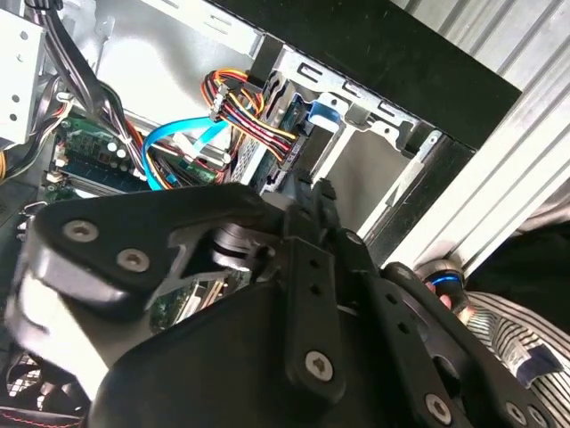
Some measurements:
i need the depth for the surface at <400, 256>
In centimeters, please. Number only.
47.2

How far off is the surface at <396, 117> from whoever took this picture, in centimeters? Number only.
18.4

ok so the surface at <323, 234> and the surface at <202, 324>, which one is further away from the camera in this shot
surface at <323, 234>

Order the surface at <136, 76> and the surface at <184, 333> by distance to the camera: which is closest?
surface at <184, 333>

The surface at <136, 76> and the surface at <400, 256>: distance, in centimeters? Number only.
37.5

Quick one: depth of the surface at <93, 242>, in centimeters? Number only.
7.0

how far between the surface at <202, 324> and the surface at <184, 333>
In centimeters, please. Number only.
0.4

